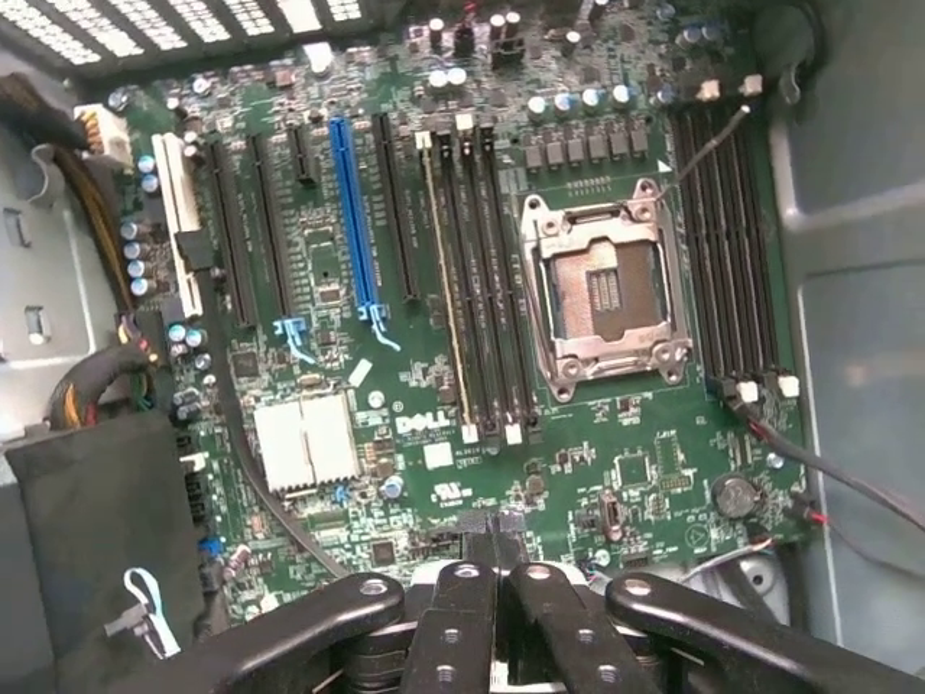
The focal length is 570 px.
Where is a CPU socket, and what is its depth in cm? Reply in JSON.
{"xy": [601, 266], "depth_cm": 28.3}
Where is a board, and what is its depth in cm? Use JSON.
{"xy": [640, 437], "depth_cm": 29.1}
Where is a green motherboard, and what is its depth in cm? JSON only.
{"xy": [396, 307], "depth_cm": 28.6}
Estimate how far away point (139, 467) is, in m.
0.23
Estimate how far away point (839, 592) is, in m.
0.29
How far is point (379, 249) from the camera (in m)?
0.28
